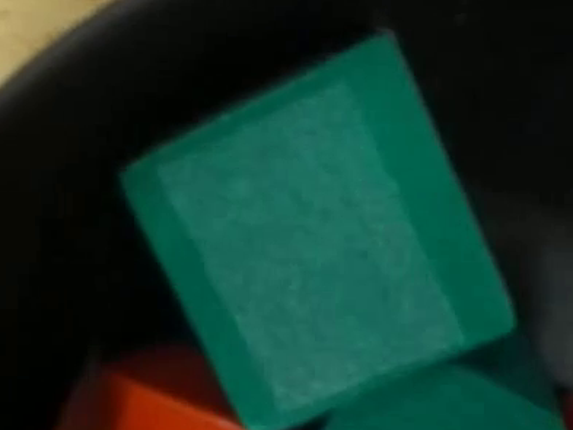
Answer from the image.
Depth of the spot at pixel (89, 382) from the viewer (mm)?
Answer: approx. 148 millimeters
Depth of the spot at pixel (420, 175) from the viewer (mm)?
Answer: approx. 128 millimeters
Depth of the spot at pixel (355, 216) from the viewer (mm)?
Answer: approx. 129 millimeters
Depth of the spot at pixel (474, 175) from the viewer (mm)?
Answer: approx. 176 millimeters
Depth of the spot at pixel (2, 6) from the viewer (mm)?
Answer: approx. 168 millimeters
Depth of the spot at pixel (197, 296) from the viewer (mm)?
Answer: approx. 129 millimeters
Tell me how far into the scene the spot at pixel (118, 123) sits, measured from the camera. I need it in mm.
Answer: approx. 128 millimeters
